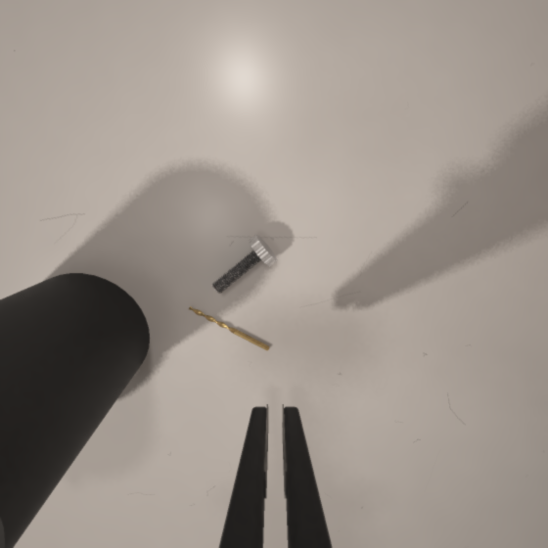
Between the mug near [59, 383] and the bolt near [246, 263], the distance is 99 mm.
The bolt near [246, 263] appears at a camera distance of 171 mm.
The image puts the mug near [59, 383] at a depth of 118 mm.
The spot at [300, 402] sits 214 mm from the camera.
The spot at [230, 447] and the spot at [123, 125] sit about 223 mm from each other.
